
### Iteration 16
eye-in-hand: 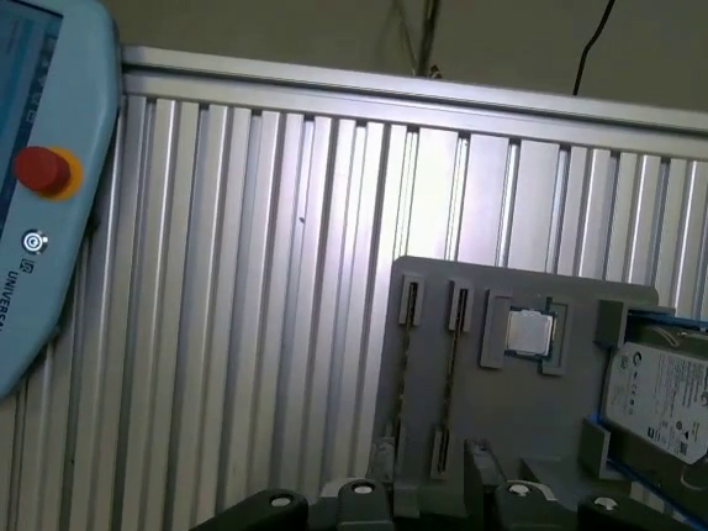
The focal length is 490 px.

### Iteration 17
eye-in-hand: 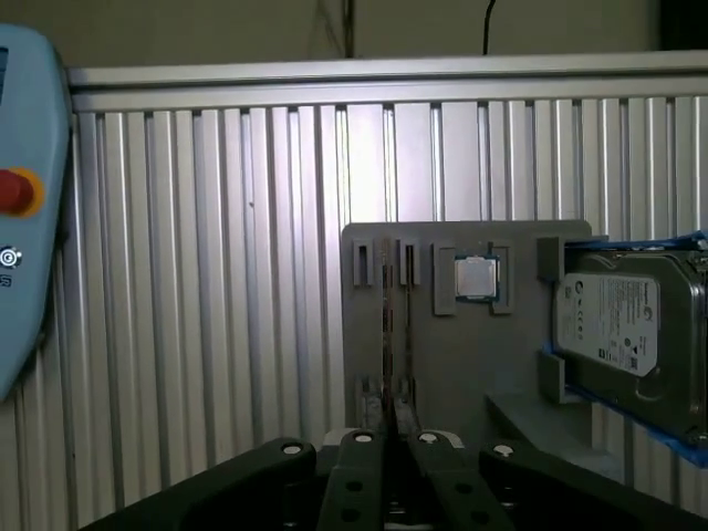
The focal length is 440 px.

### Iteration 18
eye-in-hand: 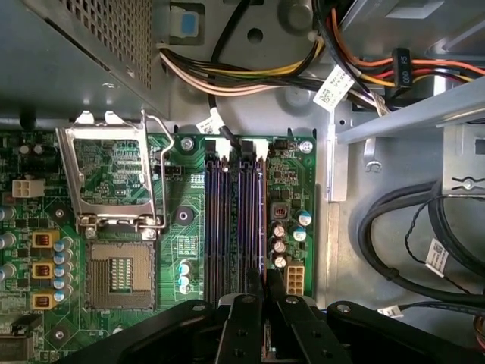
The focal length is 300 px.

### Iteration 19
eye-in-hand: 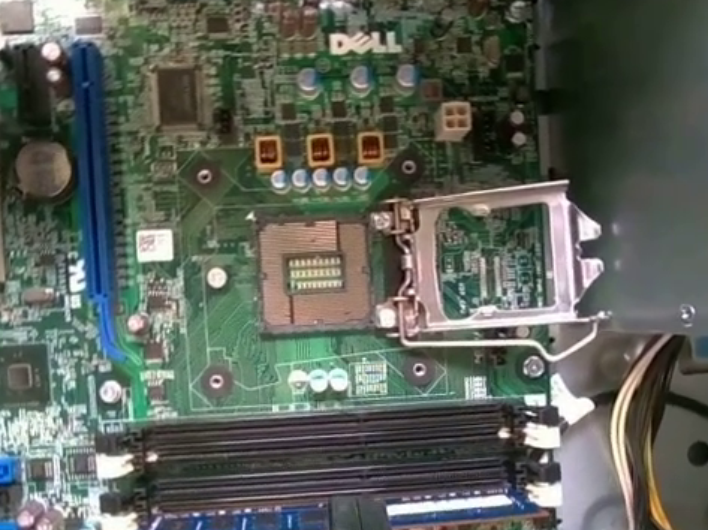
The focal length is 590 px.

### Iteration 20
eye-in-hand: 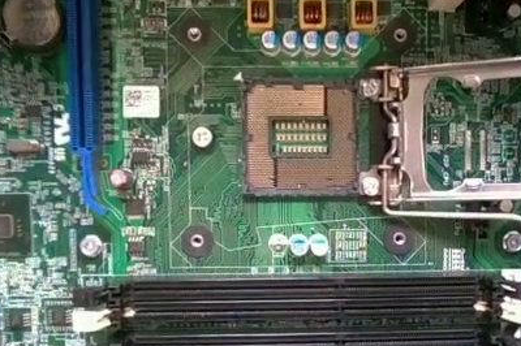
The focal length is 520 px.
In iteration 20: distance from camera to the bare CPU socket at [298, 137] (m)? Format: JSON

{"value_m": 0.189}

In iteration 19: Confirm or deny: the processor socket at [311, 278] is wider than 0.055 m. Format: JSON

{"value": false}

